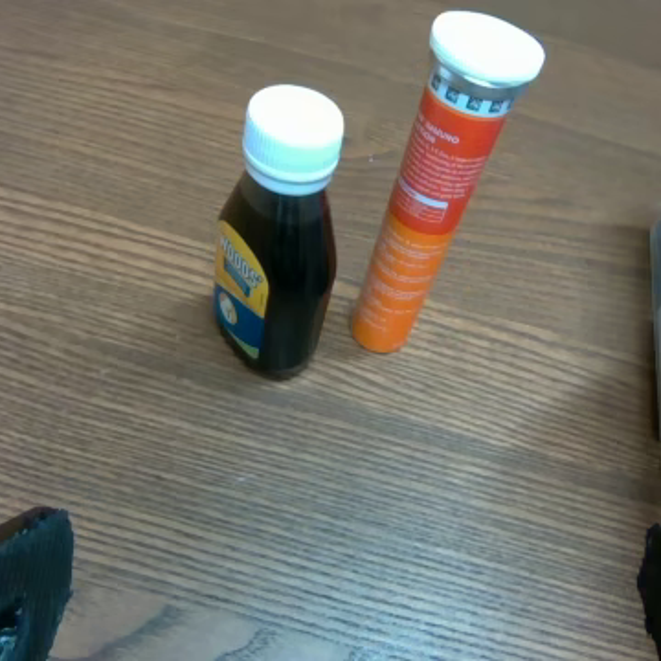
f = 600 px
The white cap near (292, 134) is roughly 1 in across.
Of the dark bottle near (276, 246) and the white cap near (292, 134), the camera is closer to the white cap.
